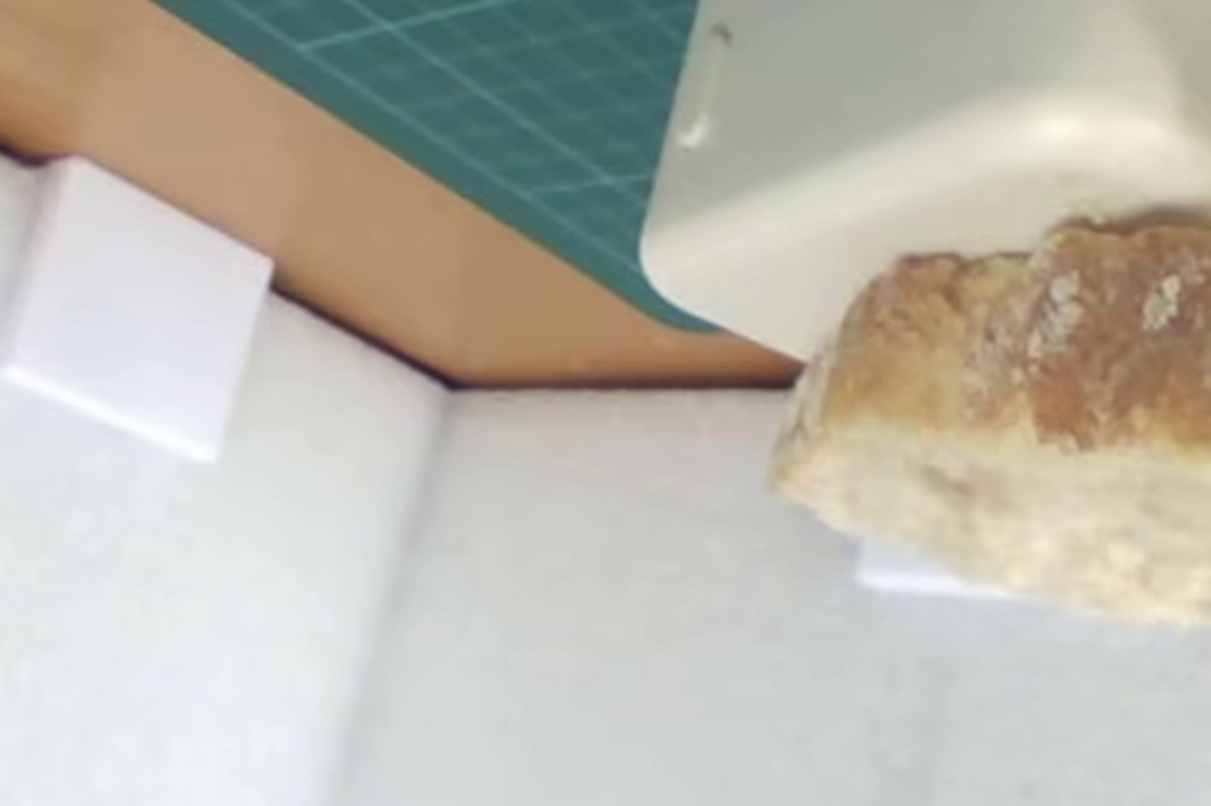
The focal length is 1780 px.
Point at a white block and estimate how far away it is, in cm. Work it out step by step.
Location: (142, 286)
Edges: (22, 260), (246, 356)
Size in the image = √((246 - 22)² + (356 - 260)²) = 244 px
Actual size ≈ 7.8 cm
Depth = focal length × actual size / size in the image = 1780 × 7.8 / 244 = 56.9 cm
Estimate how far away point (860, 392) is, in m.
0.268
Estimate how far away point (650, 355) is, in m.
0.558
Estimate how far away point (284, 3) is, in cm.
38.6
